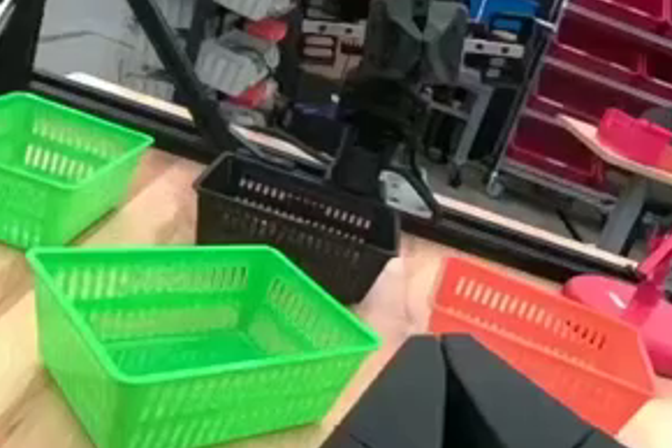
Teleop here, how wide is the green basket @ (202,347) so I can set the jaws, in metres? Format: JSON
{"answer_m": 0.159}

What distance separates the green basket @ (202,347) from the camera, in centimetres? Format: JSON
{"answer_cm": 43.5}

